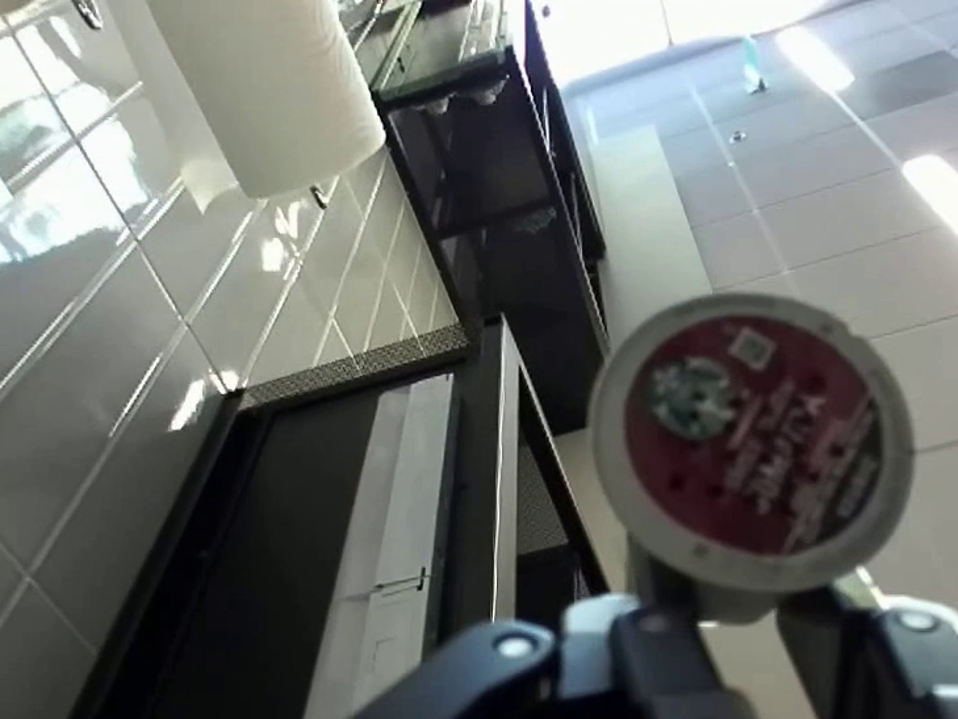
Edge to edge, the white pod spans 46 millimeters.
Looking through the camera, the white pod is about 137 millimeters away.
